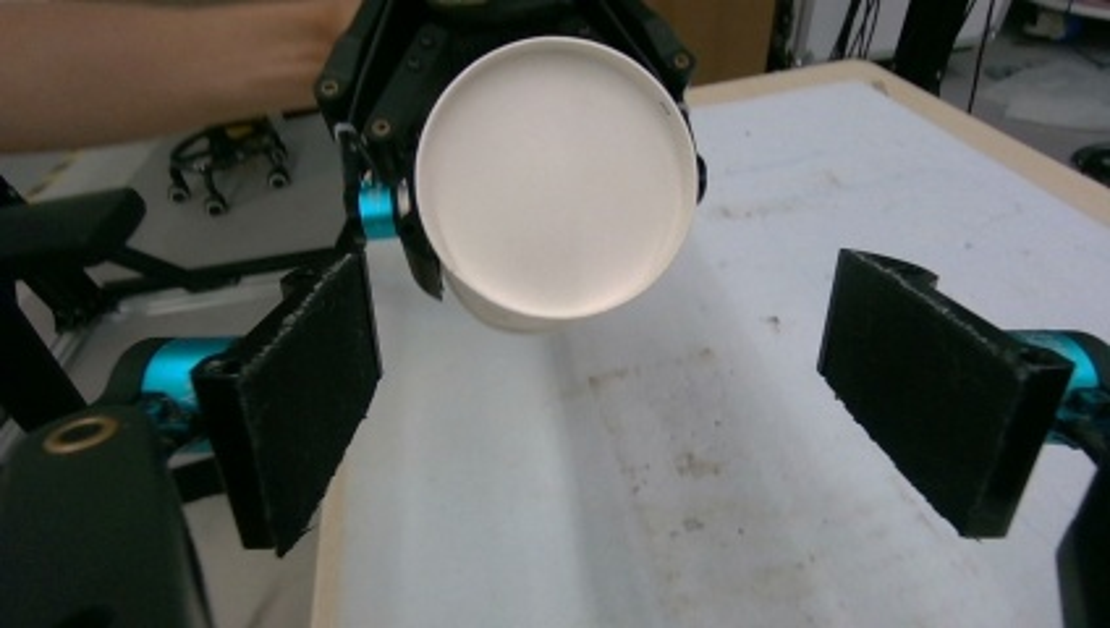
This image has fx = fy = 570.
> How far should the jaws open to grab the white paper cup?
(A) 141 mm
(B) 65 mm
B
